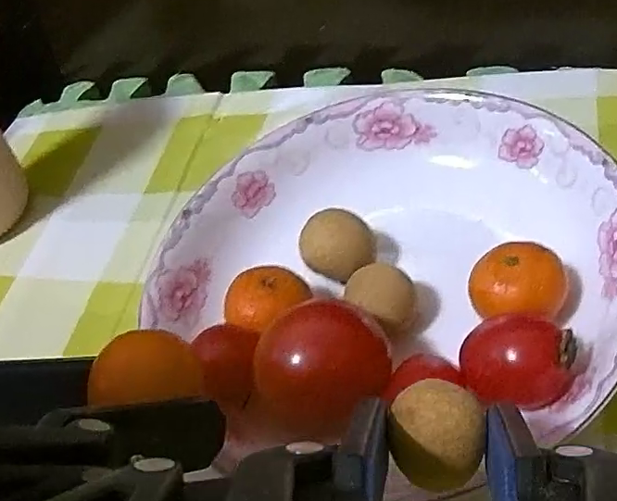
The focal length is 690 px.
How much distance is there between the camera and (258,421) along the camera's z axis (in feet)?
0.71

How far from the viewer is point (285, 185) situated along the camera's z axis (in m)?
0.29

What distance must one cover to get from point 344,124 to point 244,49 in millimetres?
121

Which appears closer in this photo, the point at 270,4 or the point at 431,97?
the point at 431,97

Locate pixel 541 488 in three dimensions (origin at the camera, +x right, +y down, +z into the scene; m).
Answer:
(0.034, 0.036, 0.095)

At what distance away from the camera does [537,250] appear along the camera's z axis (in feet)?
0.71

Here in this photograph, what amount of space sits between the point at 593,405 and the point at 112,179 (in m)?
0.28

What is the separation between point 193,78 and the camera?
0.41 metres

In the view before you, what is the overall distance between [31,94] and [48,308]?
0.743ft

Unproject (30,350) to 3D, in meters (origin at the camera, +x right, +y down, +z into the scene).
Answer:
(-0.128, 0.044, 0.295)

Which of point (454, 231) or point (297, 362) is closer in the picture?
point (297, 362)

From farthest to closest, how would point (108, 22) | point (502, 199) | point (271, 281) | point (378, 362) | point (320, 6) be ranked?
point (108, 22) > point (320, 6) > point (502, 199) > point (271, 281) > point (378, 362)

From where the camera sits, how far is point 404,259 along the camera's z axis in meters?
0.26

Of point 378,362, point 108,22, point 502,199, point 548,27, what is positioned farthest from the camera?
point 108,22

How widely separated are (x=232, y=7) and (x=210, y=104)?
0.06 m

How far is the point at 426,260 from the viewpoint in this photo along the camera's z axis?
25.9 cm

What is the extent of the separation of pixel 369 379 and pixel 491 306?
4.9 centimetres

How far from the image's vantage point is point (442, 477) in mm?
129

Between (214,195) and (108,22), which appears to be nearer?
(214,195)

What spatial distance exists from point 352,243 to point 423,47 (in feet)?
0.47

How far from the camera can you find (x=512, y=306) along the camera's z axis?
0.21m

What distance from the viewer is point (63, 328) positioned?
0.30 m

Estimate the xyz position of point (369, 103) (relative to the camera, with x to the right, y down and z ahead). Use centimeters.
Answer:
(2.5, -6.3, 28.9)
